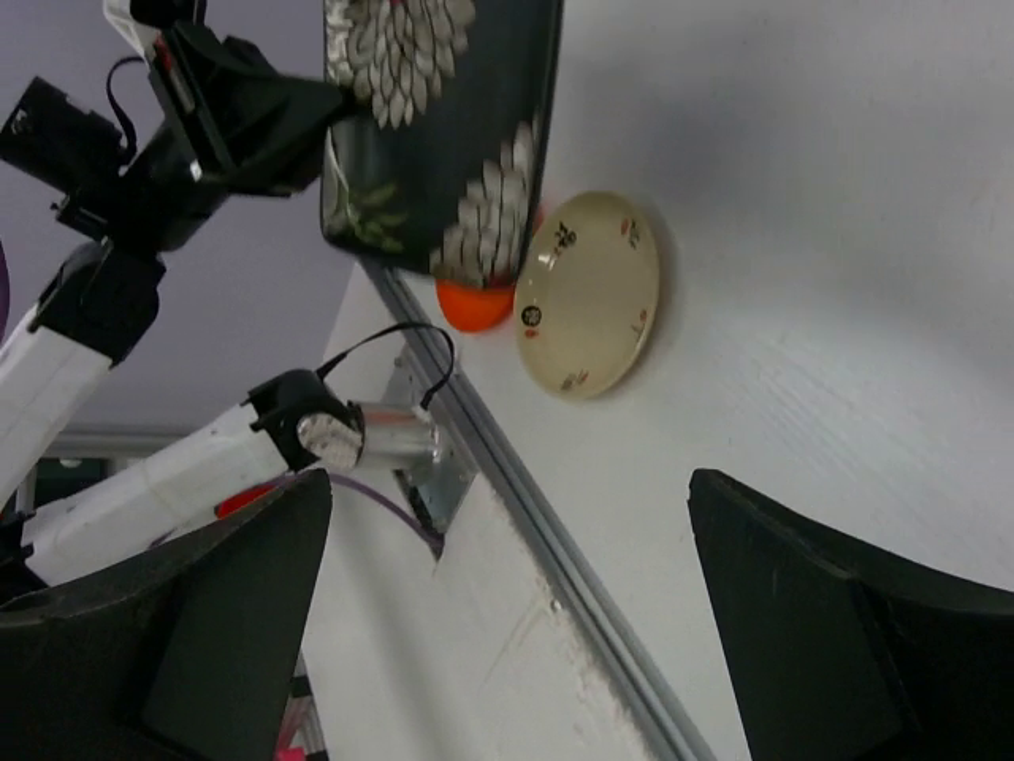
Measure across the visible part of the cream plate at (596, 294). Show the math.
Actual size ≈ 14.6 cm
Opposite edges: (551, 392), (627, 200)
Size in pixels = √((627 − 551)² + (392 − 200)²) = 206 px
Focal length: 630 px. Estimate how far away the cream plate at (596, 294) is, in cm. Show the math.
Distance = focal length × actual size ÷ size in pixels = 630 × 14.6 ÷ 206 = 44.7 cm
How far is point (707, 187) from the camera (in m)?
0.381
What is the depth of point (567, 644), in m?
0.440
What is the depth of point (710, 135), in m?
0.383
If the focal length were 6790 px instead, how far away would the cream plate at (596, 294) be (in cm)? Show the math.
Distance = focal length × actual size ÷ size in pixels = 6790 × 14.6 ÷ 206 = 481.2 cm
